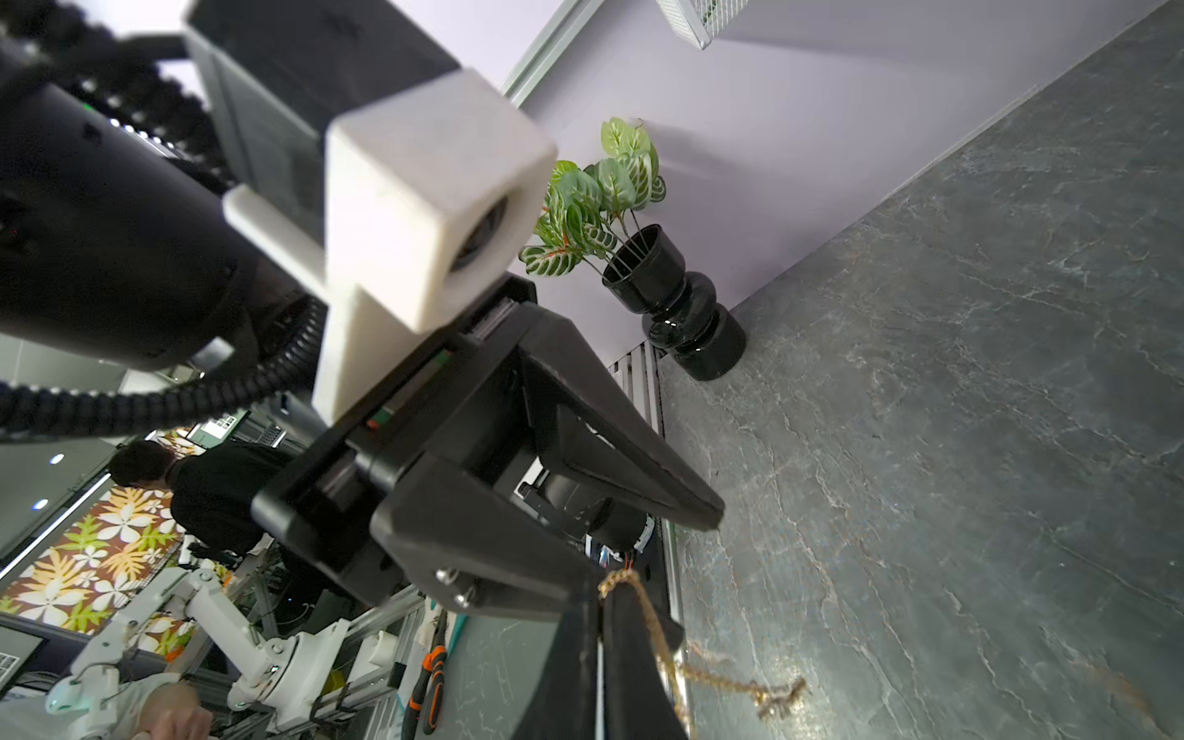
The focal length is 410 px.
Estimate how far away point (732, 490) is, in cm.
42.0
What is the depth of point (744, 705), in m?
0.307
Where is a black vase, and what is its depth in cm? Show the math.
Location: (688, 325)
Opposite edges: (624, 245), (730, 368)
Size in the image = √((730 − 624)² + (368 − 245)²) = 162 px
True size ≈ 19.3 cm
Depth = focal length × true size ÷ size in the image = 410 × 19.3 ÷ 162 = 48.8 cm
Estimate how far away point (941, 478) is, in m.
0.300
